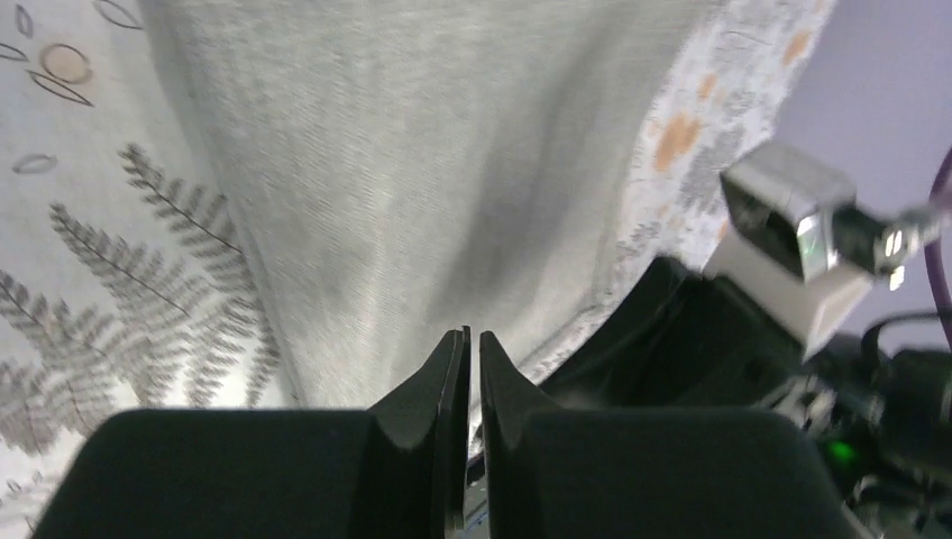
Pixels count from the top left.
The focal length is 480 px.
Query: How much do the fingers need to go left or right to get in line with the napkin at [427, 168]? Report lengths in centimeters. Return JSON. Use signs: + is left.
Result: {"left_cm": 1.7}
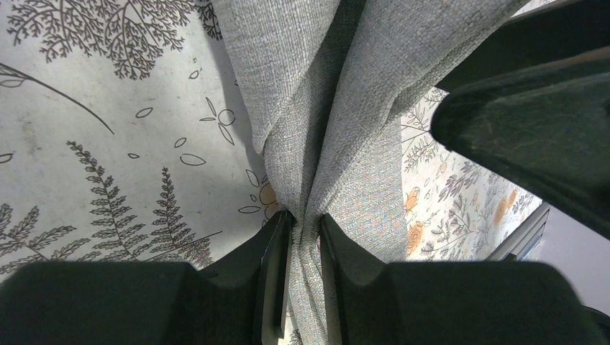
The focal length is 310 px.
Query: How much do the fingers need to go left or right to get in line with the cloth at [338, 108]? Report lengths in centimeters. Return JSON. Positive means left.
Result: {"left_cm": -1.4}
